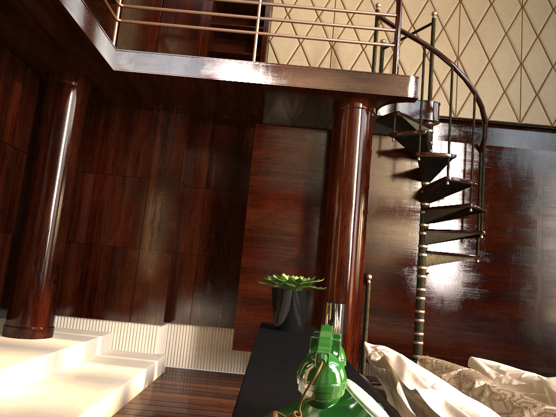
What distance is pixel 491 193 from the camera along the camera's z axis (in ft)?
12.6

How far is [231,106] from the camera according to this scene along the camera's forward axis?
3955mm

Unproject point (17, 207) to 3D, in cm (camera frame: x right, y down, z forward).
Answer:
(-192, -1, 355)

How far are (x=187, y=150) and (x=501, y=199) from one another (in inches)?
105

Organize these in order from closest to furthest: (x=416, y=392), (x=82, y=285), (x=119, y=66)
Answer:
1. (x=416, y=392)
2. (x=119, y=66)
3. (x=82, y=285)

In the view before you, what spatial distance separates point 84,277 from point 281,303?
2.85 metres

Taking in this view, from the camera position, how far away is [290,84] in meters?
3.44

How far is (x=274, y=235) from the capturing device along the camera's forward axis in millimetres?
3773

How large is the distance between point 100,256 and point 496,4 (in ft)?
14.4

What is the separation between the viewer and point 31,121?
11.9 feet

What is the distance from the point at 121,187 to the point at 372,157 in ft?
7.00

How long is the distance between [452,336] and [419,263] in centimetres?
60

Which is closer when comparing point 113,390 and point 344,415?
point 344,415

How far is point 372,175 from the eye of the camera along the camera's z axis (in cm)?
385

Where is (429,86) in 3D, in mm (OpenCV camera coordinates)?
(1244, -1007, 3962)

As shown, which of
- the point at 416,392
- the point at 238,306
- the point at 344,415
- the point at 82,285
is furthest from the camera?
the point at 82,285

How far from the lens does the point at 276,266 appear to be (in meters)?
3.74

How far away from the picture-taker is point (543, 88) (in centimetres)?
455

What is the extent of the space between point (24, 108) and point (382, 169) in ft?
9.00

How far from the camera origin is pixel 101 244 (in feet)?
13.4

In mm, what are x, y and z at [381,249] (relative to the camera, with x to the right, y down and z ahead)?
(813, 320, 3763)

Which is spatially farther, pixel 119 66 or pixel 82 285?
pixel 82 285
